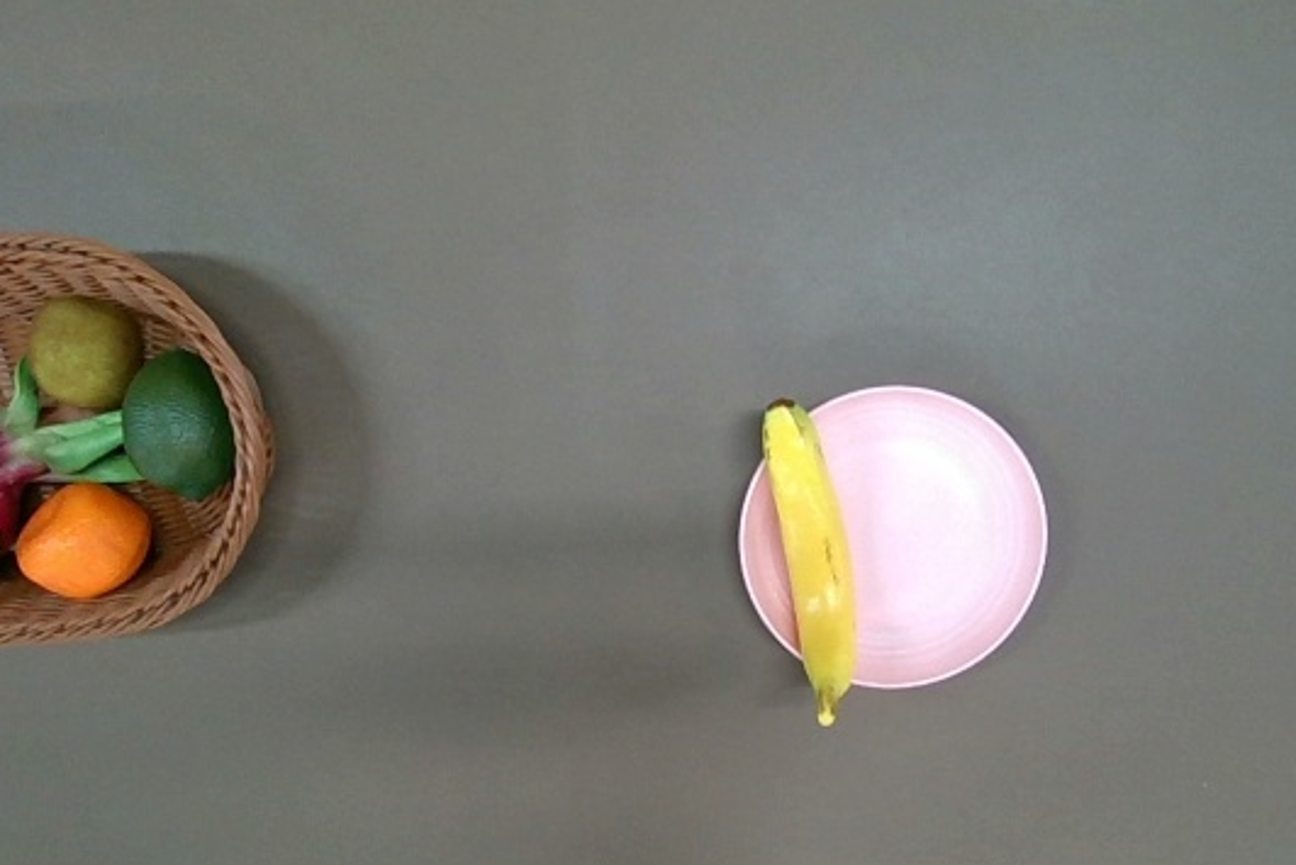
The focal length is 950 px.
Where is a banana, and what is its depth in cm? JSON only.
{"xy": [812, 529], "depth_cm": 57.1}
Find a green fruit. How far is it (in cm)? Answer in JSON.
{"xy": [179, 439], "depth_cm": 55.5}
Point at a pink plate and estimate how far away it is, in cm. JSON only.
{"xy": [936, 488], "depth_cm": 61.5}
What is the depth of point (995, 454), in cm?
60.4
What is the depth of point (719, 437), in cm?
61.9
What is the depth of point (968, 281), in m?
0.59
